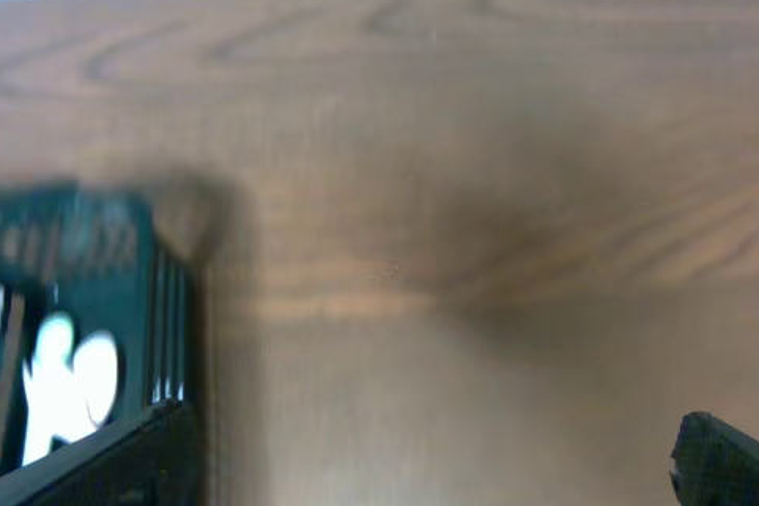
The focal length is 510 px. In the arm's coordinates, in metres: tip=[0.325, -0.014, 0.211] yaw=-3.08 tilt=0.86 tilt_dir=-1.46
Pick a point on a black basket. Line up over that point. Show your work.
Black basket: at (55, 248)
Spot straight below the gripper: (454, 480)
Offset right in the picture ~ -0.239 m
Offset up in the picture ~ 0.126 m
Picture right, in the arm's axes = (cos(yaw), sin(yaw)) = (cos(-3.08), sin(-3.08)) = (-0.998, -0.062)
Picture up, in the arm's axes = (-sin(yaw), cos(yaw)) = (0.062, -0.998)
Move = offset right * picture right + offset up * picture up = -0.239 * (-0.998, -0.062) + 0.126 * (0.062, -0.998) = (0.246, -0.111) m
New position = tip + move = (0.325, -0.014) + (0.246, -0.111) = (0.571, -0.125) m
Length of the move = sqrt(0.246**2 + (-0.111)**2) = 0.270 m
Lined up already (within 0.02 m)? 0.270 >= 0.02, so no
